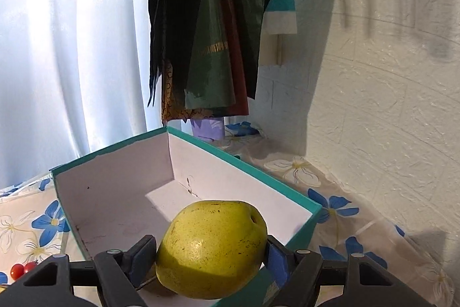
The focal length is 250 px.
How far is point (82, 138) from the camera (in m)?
0.56
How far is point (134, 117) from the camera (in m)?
0.58
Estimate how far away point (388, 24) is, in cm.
23.4
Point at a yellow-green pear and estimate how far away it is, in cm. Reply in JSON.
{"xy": [211, 250], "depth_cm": 10.6}
